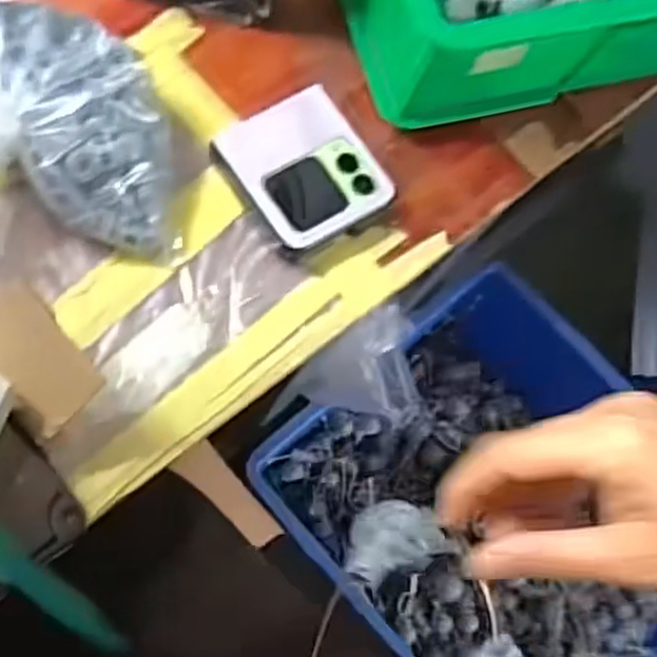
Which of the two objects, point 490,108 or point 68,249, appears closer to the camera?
point 68,249

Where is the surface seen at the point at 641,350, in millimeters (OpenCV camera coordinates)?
(346, 36, 990)

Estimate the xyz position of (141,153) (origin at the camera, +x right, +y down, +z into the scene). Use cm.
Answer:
(-10.6, -9.6, 42.5)

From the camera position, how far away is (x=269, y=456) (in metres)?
0.85

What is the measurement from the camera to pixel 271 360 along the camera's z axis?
438 millimetres

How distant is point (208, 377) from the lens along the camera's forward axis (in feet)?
1.40

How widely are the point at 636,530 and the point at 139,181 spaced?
297mm

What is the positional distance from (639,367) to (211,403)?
68.5 centimetres

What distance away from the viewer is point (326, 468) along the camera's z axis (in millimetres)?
955

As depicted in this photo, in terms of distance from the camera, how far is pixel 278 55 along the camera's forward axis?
1.735 feet

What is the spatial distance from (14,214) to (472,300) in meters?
0.73

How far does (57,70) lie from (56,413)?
0.637 ft

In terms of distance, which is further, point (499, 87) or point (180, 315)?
point (499, 87)

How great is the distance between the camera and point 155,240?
43.0 centimetres

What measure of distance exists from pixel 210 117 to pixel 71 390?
0.694ft

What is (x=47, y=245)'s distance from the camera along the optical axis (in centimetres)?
43.0

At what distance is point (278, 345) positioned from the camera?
1.451 feet

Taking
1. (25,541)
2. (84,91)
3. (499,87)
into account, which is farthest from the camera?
(499,87)

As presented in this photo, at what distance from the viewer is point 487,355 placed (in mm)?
1093

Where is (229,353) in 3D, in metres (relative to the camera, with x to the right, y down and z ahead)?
(-0.059, 0.015, 0.433)

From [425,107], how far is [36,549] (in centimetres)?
34.5

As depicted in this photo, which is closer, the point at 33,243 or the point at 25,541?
the point at 25,541

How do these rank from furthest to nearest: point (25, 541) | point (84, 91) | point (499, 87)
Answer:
point (499, 87) > point (84, 91) > point (25, 541)
